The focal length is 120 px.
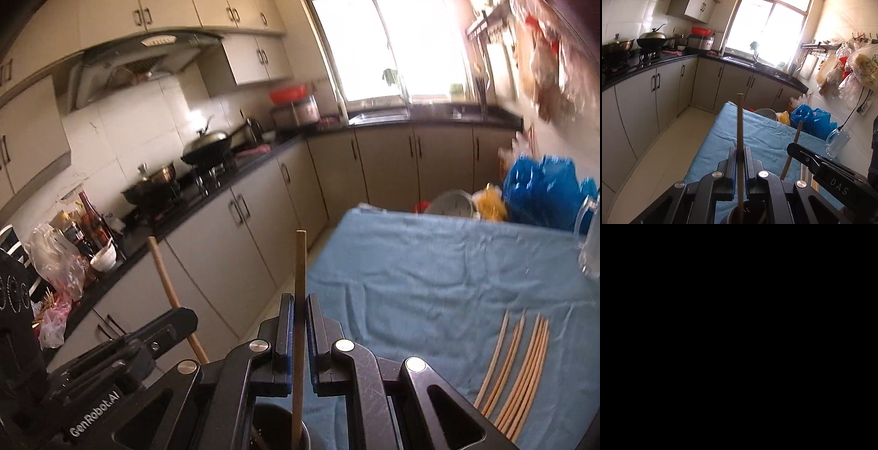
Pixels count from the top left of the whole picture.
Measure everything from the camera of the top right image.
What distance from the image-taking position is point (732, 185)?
0.235 ft

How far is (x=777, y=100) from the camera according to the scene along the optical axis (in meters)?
1.50

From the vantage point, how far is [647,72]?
630 mm

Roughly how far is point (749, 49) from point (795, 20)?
1.00 meters

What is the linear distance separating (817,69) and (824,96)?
0.44m

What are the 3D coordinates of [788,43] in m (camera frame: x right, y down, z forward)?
(0.787, -1.147, 1.668)

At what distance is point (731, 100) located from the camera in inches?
63.38

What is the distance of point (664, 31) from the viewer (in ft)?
3.61

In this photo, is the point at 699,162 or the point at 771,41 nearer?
the point at 699,162

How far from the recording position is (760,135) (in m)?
0.47

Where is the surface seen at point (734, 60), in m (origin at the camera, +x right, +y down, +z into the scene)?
(-0.074, -0.647, 1.443)

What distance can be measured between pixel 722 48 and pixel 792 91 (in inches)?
45.94

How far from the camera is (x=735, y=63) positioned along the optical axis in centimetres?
137.0

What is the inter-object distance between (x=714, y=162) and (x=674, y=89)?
1.07 m

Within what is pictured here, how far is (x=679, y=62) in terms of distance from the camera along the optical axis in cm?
100.1

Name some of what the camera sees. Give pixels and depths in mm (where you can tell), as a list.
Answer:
- dark perforated utensil holder (747, 222)
- wooden chopstick (740, 125)
- blue plastic bag (811, 119): 784 mm
- stove counter (642, 65): 592 mm
- glass mug (836, 143)

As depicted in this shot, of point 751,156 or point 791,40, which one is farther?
point 791,40

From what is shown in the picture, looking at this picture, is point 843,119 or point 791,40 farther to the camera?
point 791,40
